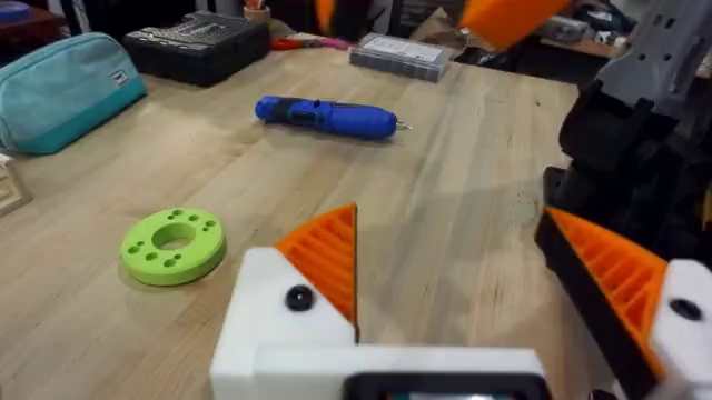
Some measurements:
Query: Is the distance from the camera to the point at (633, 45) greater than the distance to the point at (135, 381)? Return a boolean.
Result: True
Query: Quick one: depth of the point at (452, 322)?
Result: 14.0 in.
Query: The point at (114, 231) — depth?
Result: 15.8 in.
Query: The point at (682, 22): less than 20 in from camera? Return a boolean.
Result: True
